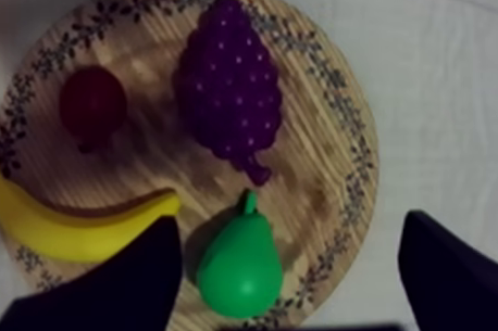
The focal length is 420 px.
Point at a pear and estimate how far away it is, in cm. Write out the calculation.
Location: (239, 270)
Edge pixels: (215, 238), (280, 287)
Span in pixels = √((280 − 215)² + (287 − 238)²) = 81 px
Physical span ≈ 6.1 cm
Depth = focal length × physical span ÷ span in pixels = 420 × 6.1 ÷ 81 = 31.6 cm
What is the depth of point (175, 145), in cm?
32.2
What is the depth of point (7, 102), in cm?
26.7
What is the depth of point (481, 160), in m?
0.426
